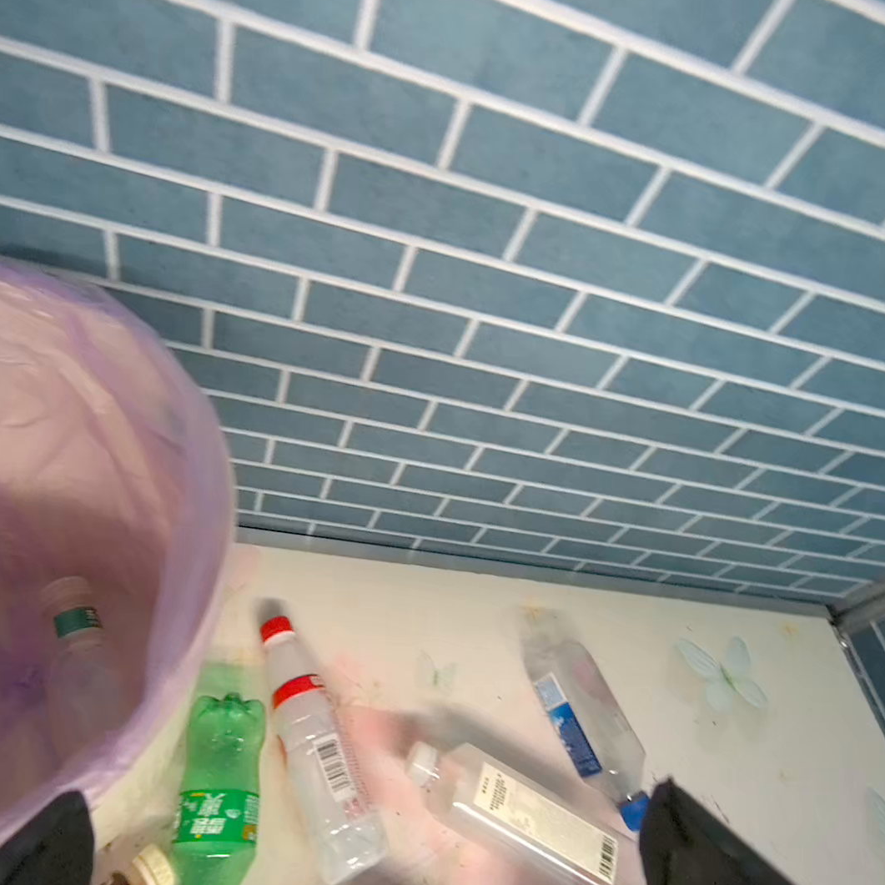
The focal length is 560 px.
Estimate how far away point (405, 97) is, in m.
0.29
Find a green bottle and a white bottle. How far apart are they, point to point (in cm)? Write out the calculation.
Green bottle: pixel (215, 839), depth ~ 39.4 cm
White bottle: pixel (482, 797), depth ~ 46.4 cm
Difference across the image ~ 20.2 cm
Depth difference = 46.4 - 39.4 = 7.0 cm
Straight-line distance = sqrt(difference across the image**2 + depth difference**2) = sqrt(20.2**2 + 7.0**2) = 21.4 cm
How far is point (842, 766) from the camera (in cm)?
64.7
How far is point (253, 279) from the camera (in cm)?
37.7
